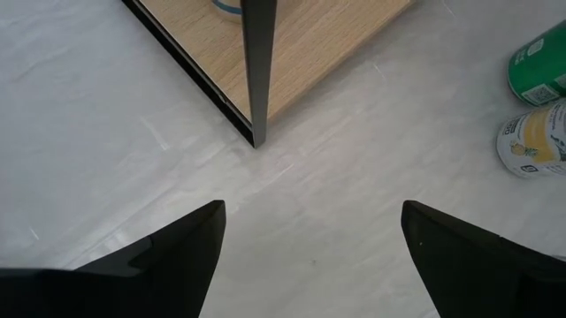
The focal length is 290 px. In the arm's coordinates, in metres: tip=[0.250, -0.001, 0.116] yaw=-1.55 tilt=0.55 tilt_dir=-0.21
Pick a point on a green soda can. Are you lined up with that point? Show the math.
Green soda can: at (537, 63)
Going straight down, the gripper lands at: (277, 213)
Gap right in the picture ~ 0.212 m
Gap up in the picture ~ 0.124 m
Picture right, in the arm's axes = (cos(yaw), sin(yaw)) = (cos(-1.55), sin(-1.55)) = (0.021, -1.000)
Picture up, in the arm's axes = (-sin(yaw), cos(yaw)) = (1.000, 0.021)
Move = gap right * picture right + gap up * picture up = 0.212 * (0.021, -1.000) + 0.124 * (1.000, 0.021) = (0.128, -0.209) m
Goal = tip + move = (0.250, -0.001) + (0.128, -0.209) = (0.378, -0.210) m
Length of the move = sqrt(0.128**2 + (-0.209)**2) = 0.245 m
Lined up (within 0.02 m)? 0.245 >= 0.02, so no
